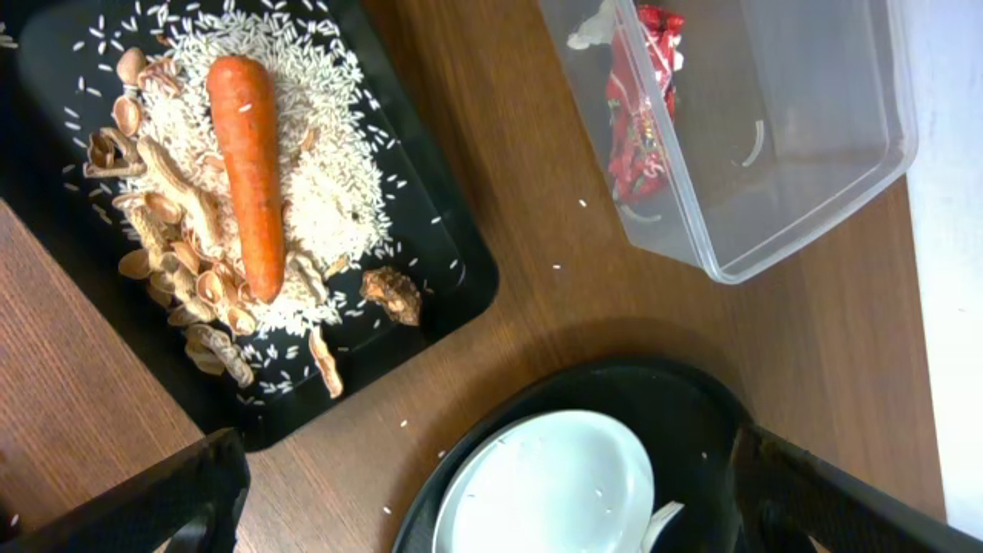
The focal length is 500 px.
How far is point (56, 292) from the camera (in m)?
0.262
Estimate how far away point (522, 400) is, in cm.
35.9
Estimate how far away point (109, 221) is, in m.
0.261
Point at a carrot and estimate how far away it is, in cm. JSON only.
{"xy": [240, 83], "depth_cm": 24.9}
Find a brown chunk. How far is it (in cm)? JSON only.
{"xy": [390, 291], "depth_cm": 30.6}
